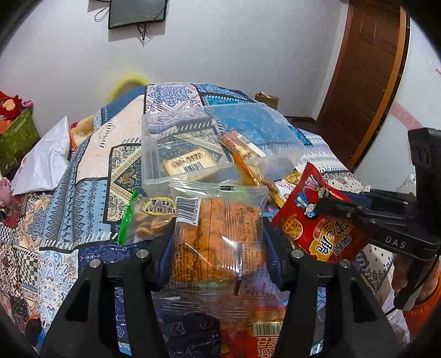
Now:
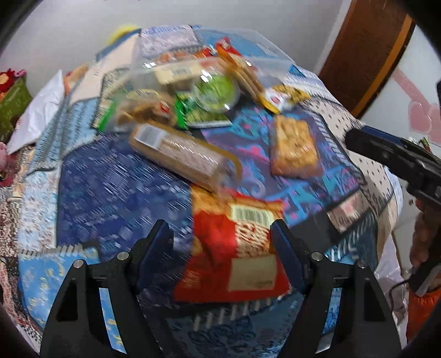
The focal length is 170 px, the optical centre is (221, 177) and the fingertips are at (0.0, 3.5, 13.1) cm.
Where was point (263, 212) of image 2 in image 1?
[276, 323]
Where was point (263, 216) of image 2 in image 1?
[276, 326]
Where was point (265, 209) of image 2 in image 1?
[279, 320]
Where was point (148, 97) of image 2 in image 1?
[163, 209]
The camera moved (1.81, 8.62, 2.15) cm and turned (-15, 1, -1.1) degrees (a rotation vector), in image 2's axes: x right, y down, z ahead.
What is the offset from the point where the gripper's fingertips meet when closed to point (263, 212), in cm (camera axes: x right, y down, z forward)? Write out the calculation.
Match in image 1: (276, 323)
Lens distortion: too large to triangulate
Estimated depth ≈ 13.0 cm
Right of the camera = (x - centre x) · depth / focal length = (263 - 221) · 13.0 / 170 = 3.2 cm
Down from the camera = (y - centre y) · depth / focal length = (212 - 177) · 13.0 / 170 = 2.7 cm
From the fingertips = (right, down, depth) - fingertips = (3.2, 2.7, 13.0) - (0.0, 3.5, 13.1) = (3.2, -0.8, -0.1) cm
Between the fingers? maybe
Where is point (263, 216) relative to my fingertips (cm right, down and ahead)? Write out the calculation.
Match in image 1: (276, 326)
Lens distortion: too large to triangulate
Estimated depth ≈ 12.6 cm
Right of the camera ≈ 3.3 cm
Down from the camera ≈ 3.0 cm
From the fingertips = (right, down, depth) - fingertips = (3.3, 3.0, 12.6) - (0.0, 3.5, 13.1) = (3.3, -0.5, -0.5) cm
Between the fingers? maybe
